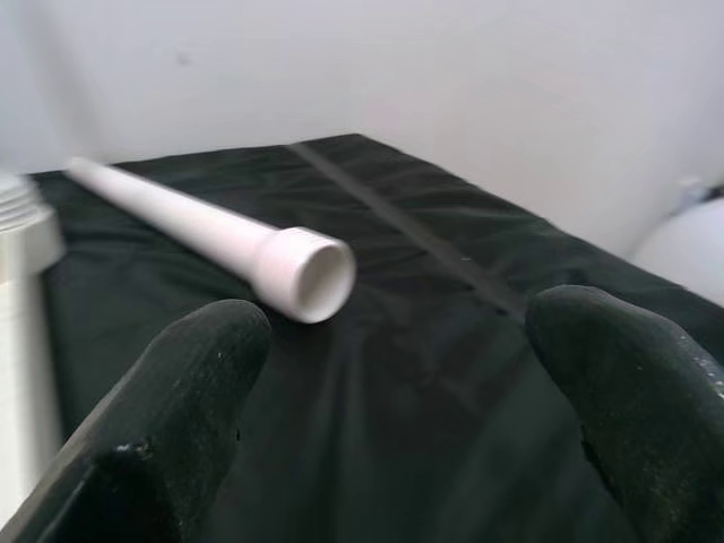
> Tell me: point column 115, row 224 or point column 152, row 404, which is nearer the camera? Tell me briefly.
That's point column 152, row 404.
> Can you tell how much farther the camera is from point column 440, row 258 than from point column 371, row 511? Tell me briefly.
Around 6.4 inches, I think.
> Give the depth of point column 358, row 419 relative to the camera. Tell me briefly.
Point column 358, row 419 sits about 8.7 inches away.
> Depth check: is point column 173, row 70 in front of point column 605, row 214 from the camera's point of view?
Yep.
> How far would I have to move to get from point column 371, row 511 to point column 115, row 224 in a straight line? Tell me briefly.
It's about 12.6 inches.
